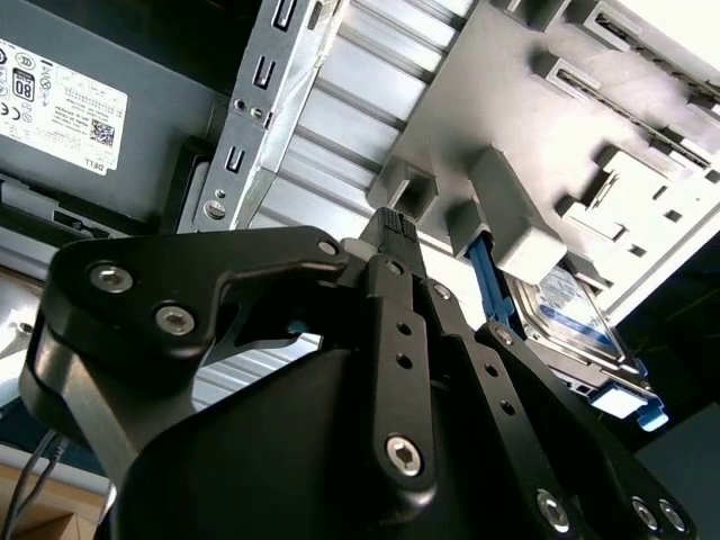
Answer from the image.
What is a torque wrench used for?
Tightening bolts to a set torque
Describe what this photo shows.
A black robotic gripper with metal screws reaches over grey metal computer hardware. A drive with blue plastic parts is on the right, and a dark unit with a white printed label is at the upper left. Some cables and a bit of brown cardboard show at the lower left.
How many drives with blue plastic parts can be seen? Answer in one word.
One
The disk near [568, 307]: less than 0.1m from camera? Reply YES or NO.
NO
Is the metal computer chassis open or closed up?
It is open, with its inside showing.
